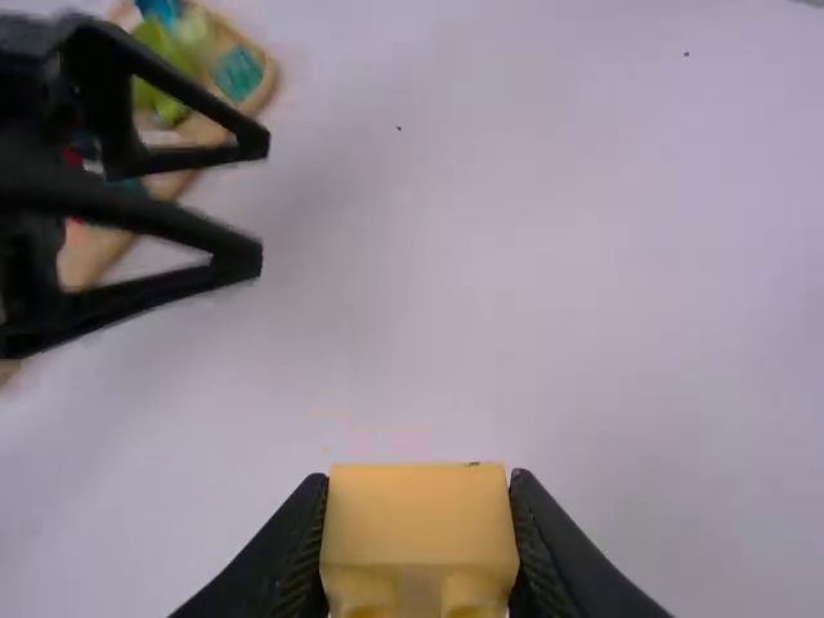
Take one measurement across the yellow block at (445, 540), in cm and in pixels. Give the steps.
True size: about 3.1 cm
Endpoints: (323, 540), (514, 540)
Apparent size = 514 - 323 = 191 px
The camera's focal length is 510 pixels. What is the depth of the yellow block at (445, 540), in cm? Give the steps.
Distance from the camera = focal length * true size / apparent size = 510 * 3.1 / 191 = 8.3 cm
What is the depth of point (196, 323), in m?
0.343
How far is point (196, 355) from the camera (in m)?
0.333
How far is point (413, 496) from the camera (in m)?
0.087
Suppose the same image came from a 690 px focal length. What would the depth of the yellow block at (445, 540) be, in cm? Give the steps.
Distance from the camera = focal length * true size / apparent size = 690 * 3.1 / 191 = 11.2 cm
